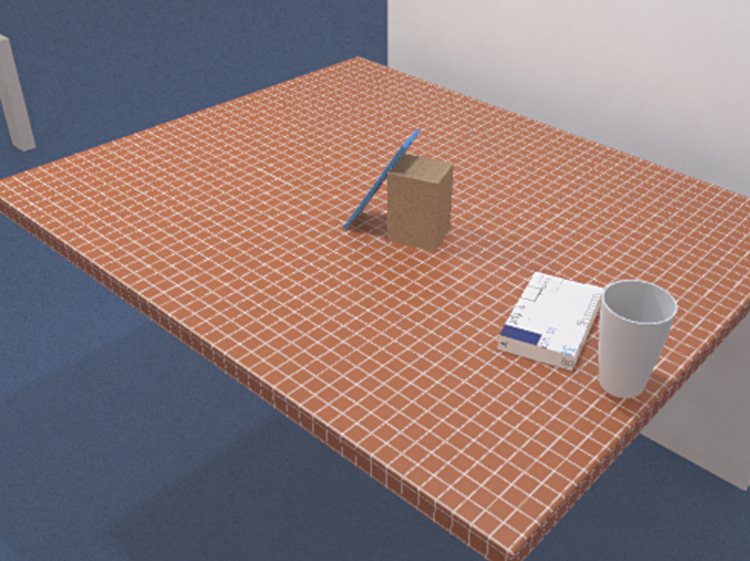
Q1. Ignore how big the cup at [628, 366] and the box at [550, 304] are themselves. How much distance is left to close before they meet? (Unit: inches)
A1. 1.0 inches

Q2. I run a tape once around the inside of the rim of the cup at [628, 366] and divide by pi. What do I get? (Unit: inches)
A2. 2.7 inches

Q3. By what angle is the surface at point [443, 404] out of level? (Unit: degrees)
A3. 0 degrees

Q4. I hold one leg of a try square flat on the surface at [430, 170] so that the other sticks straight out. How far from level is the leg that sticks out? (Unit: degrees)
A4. 90 degrees

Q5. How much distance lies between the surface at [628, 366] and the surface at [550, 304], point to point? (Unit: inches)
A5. 5.7 inches

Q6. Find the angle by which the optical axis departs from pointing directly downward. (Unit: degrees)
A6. 55 degrees

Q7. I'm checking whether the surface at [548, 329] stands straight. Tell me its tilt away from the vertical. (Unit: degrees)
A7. 90 degrees

